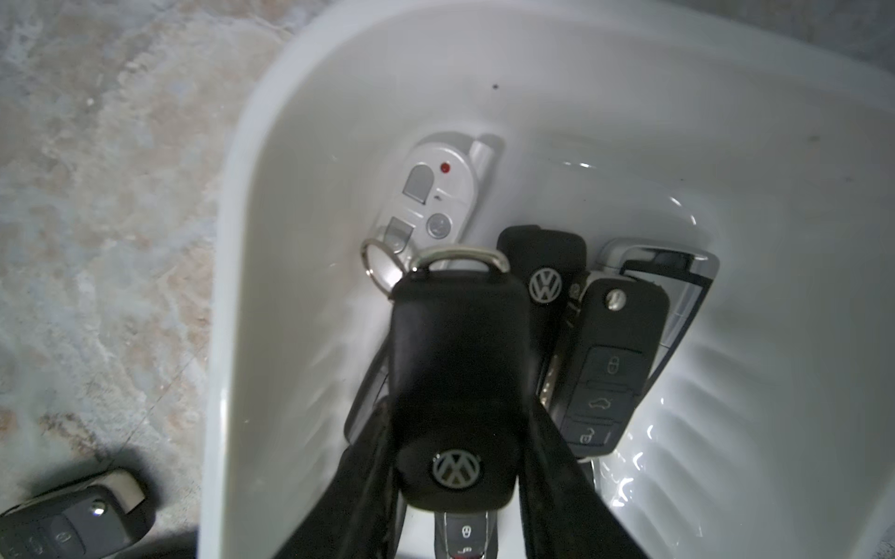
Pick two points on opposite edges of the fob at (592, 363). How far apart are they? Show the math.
Actual span: about 3.1 cm
Edge pixels: (554, 353), (646, 378)
Apparent span = sqrt((646 - 554)^2 + (378 - 353)^2) = 95 px
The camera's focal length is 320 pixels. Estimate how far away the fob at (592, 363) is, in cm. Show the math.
Distance from the camera = focal length * actual span / apparent span = 320 * 3.1 / 95 = 10.4 cm
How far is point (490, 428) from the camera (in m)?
0.078
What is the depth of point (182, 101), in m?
0.124
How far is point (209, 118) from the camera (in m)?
0.125
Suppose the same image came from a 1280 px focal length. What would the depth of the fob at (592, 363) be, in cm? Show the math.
Distance from the camera = focal length * actual span / apparent span = 1280 * 3.1 / 95 = 41.8 cm
